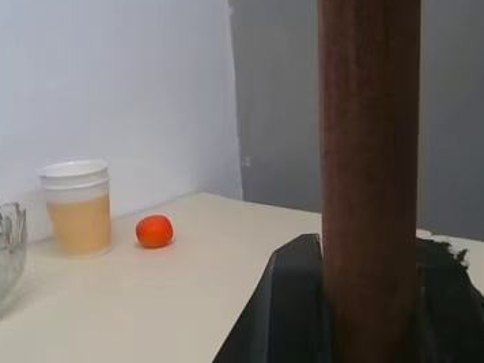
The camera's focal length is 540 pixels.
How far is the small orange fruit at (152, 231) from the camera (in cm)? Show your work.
Physical span: about 4.3 cm
Opposite edges: (136, 231), (173, 231)
Span in pixels = 173 - 136 = 37 px
Depth = focal length * physical span / span in pixels = 540 * 4.3 / 37 = 62.8 cm
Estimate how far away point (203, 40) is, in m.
0.87
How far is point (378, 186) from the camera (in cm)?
6.5
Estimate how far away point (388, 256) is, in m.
0.07
